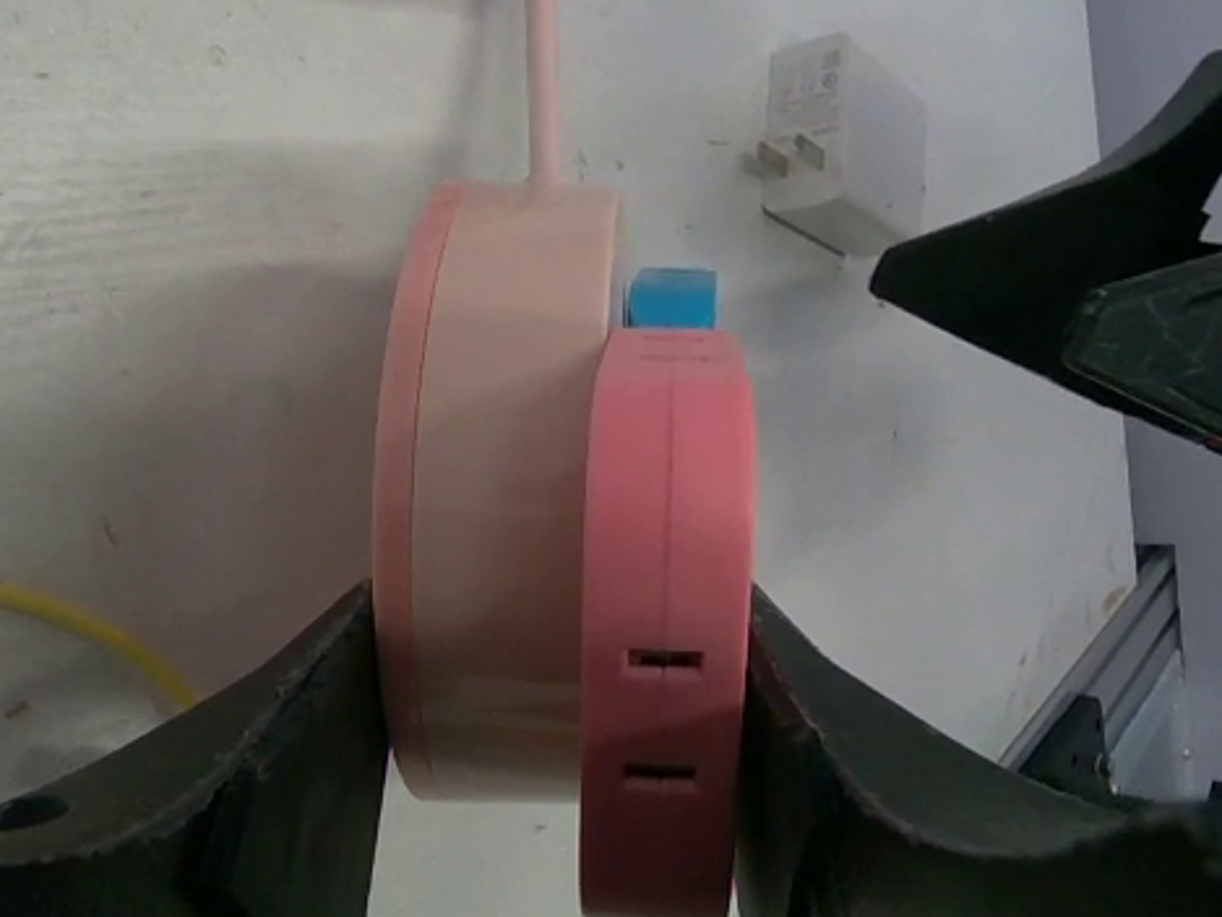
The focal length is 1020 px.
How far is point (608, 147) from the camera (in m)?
0.26
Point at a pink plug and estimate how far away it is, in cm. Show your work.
Pixel: (673, 626)
Edges: (582, 626), (749, 626)
Apparent span = 749 − 582 = 167 px
Actual span ≈ 1.8 cm
Depth = focal length × actual span ÷ apparent span = 1020 × 1.8 ÷ 167 = 11.0 cm
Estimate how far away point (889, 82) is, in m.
0.33
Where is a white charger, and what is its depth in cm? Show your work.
Pixel: (842, 139)
Edges: (841, 35), (841, 253)
Apparent span = 253 − 35 = 218 px
Actual span ≈ 7.0 cm
Depth = focal length × actual span ÷ apparent span = 1020 × 7.0 ÷ 218 = 32.8 cm
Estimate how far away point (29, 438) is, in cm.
15.9
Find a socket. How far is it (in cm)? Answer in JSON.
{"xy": [493, 498], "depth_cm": 12.1}
